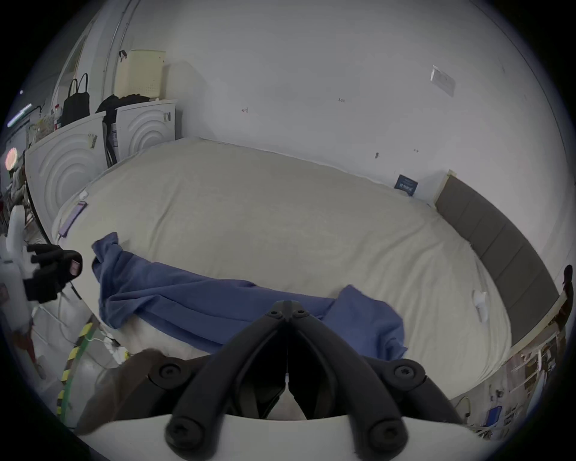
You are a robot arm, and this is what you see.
The spot at pixel (302, 218) is at a depth of 48.3cm.
In this image, the spot at pixel (164, 128) is behind the spot at pixel (217, 171) by roughly 29.2cm.
Measured point to point, the spot at pixel (166, 236) and the spot at pixel (164, 128) are 120.0cm apart.
The spot at pixel (166, 236) has a depth from the camera of 32.8cm.
